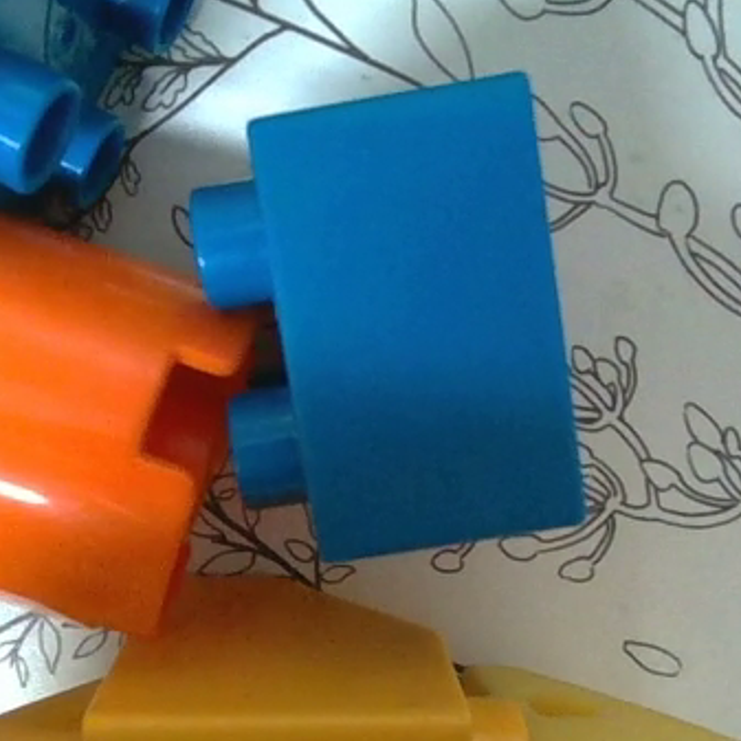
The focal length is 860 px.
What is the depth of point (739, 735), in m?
0.094
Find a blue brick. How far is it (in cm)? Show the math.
Location: (390, 225)
Opposite edges: (353, 104), (419, 546)
Size in pixels = √((419 - 353)² + (546 - 104)²) = 447 px
Actual size ≈ 3.0 cm
Distance from the camera = focal length · actual size / size in pixels = 860 · 3.0 / 447 = 5.8 cm
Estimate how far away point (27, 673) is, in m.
0.095
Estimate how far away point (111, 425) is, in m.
0.062
